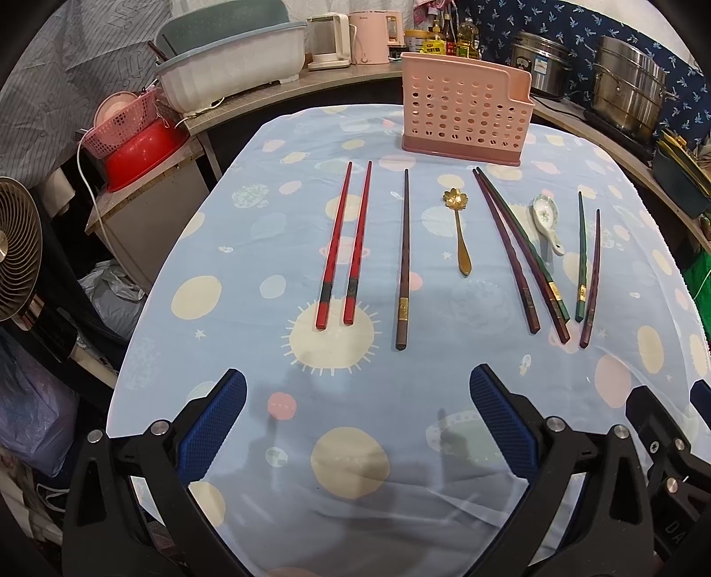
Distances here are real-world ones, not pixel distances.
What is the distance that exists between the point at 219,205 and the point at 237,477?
1.025 feet

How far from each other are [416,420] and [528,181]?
338 millimetres

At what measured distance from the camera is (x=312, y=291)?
0.735 feet

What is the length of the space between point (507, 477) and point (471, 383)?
0.296ft

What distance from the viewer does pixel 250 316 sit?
21.4cm

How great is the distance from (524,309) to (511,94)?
0.331 meters

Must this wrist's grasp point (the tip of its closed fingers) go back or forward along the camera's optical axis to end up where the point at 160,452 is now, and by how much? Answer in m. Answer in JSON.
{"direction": "back", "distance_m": 0.080}

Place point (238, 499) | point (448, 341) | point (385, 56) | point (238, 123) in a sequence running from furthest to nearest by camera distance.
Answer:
point (385, 56), point (238, 123), point (448, 341), point (238, 499)

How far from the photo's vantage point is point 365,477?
13.5 centimetres

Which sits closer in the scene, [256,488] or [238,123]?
[256,488]

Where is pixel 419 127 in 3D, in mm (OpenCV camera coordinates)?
(89, -224, 326)

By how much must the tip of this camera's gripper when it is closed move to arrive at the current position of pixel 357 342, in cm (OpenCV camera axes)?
(0.2, 0.4, 6.3)

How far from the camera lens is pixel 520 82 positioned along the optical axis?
10.16 inches

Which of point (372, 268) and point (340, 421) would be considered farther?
point (372, 268)

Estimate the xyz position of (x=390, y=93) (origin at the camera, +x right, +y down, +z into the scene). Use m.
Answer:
(0.110, -0.614, 0.699)

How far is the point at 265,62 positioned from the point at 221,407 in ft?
2.495

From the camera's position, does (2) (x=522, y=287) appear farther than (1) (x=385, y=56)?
No

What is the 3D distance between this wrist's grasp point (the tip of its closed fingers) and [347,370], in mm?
54

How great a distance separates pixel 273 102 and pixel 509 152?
19.70 inches

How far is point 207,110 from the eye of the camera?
50.5 centimetres

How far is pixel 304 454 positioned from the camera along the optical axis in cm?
14.5

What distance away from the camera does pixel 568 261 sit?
0.220 m

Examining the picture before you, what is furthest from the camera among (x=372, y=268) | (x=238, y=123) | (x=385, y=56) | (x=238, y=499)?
(x=385, y=56)

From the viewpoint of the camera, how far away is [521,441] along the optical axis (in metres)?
0.063

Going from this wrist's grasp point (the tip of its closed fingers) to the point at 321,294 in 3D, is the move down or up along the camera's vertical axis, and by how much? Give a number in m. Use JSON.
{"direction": "up", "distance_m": 0.029}

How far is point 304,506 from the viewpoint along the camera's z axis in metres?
0.124

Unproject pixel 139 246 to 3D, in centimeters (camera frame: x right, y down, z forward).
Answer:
(-56.8, -10.9, 54.8)
